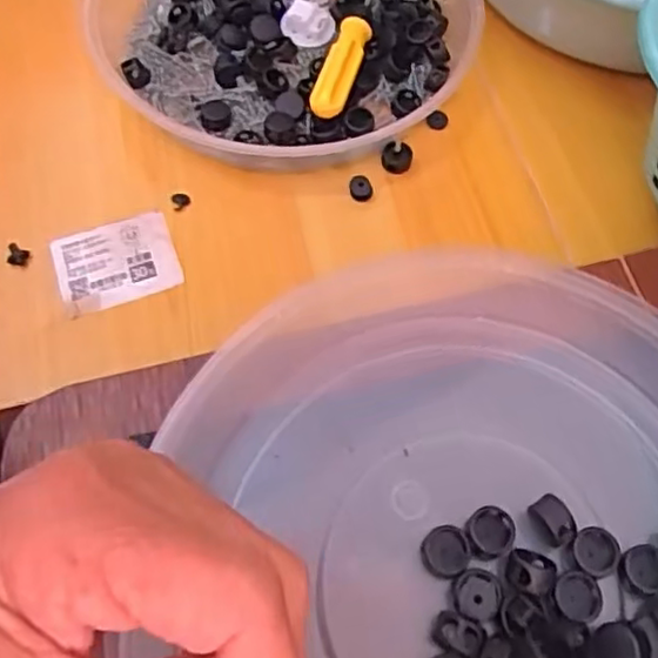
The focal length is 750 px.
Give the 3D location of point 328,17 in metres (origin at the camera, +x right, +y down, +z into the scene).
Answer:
(0.000, -0.194, 0.442)

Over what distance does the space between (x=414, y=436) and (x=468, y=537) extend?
1.71 inches

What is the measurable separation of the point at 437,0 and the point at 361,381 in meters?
0.278

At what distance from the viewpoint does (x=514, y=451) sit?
30.0 centimetres

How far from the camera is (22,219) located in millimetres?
1573

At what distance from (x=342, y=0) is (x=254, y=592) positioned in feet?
1.302

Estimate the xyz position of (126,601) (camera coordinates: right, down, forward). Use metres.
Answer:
(-0.038, 0.051, 0.154)

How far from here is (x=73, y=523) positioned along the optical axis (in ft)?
0.508

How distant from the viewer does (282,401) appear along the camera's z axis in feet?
0.995

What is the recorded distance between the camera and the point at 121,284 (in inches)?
15.31

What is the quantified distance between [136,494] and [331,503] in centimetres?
14.0

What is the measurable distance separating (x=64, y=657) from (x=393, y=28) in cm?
38.1

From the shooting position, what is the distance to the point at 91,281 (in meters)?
0.389

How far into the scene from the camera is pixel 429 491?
0.974 ft

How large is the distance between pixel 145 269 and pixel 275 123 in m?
0.106

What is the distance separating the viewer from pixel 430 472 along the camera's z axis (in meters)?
0.299

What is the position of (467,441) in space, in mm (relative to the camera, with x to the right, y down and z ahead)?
(56, 43, 302)

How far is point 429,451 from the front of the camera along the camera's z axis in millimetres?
301
